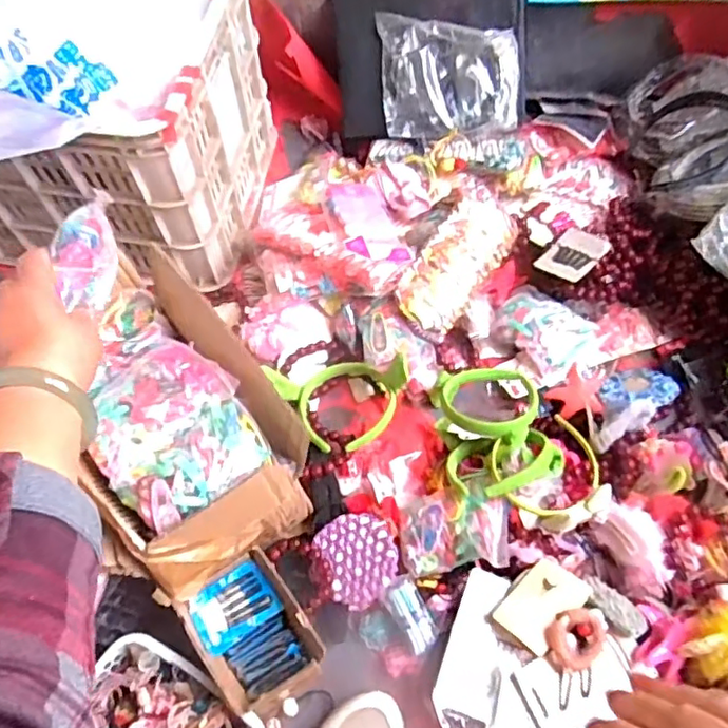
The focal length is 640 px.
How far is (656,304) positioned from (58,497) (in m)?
0.83

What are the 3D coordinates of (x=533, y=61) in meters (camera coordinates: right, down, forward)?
(0.273, -0.488, 1.073)

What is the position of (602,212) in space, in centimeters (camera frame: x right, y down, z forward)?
(34.9, -22.0, 96.2)

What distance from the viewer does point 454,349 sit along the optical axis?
874mm

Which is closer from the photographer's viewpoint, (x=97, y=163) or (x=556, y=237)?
(x=97, y=163)

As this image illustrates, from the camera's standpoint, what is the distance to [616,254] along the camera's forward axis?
0.90 meters

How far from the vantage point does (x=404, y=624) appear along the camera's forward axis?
68.7 centimetres

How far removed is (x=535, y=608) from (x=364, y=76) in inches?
30.37

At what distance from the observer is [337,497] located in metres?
0.78

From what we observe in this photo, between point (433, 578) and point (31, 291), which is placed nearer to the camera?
point (31, 291)

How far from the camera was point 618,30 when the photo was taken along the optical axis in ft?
3.33

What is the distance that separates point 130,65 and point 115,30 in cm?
4.2

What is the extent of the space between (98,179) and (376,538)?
1.742 ft

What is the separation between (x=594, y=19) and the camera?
1.00 metres

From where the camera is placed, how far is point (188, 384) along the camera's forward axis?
58.3cm

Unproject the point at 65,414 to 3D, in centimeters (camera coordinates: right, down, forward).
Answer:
(-17.8, 3.0, 37.7)

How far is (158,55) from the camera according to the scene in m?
0.74

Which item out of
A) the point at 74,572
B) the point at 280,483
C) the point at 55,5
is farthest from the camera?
the point at 55,5

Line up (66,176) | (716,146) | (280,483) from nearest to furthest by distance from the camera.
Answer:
(280,483) < (66,176) < (716,146)

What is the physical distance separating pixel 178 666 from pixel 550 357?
57.5 cm

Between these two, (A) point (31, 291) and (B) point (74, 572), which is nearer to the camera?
(B) point (74, 572)

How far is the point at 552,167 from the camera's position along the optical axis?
985mm

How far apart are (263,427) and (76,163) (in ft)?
1.33
